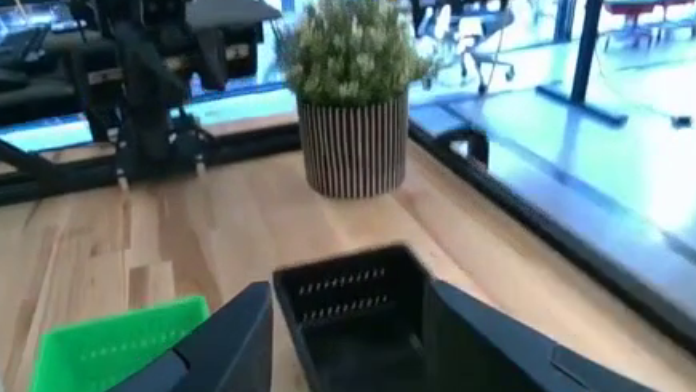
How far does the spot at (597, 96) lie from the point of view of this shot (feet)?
12.1
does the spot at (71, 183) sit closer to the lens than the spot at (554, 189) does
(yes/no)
yes
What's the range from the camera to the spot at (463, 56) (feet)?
12.7
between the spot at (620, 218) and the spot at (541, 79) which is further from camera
spot at (541, 79)
